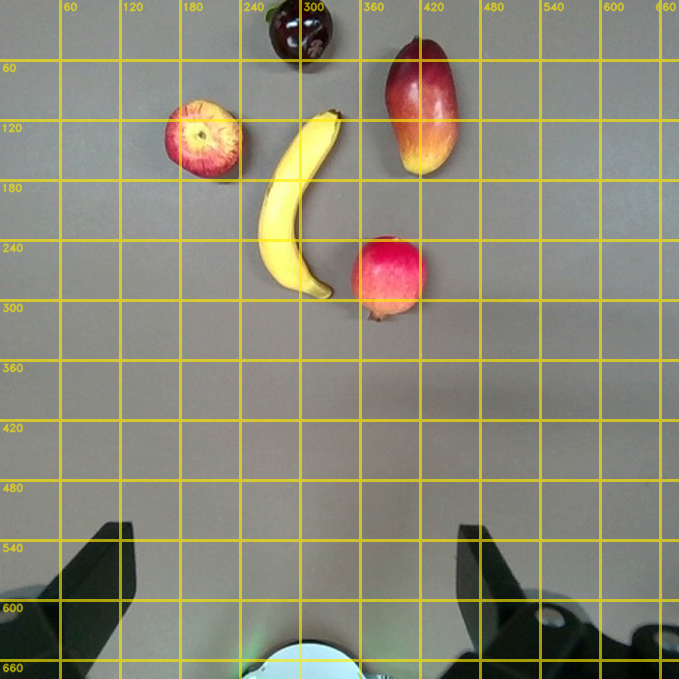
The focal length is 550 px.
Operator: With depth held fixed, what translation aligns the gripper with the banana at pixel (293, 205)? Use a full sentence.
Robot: The sideways and vertical offset from the gripper's axis to the banana at pixel (293, 205) is 2.7 centimeters to the left and 16.9 centimeters up.
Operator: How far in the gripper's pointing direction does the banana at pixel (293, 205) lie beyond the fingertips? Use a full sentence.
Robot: Looking down the gripper's axis, the fingertips are behind the banana at pixel (293, 205) by 41.0 centimeters.
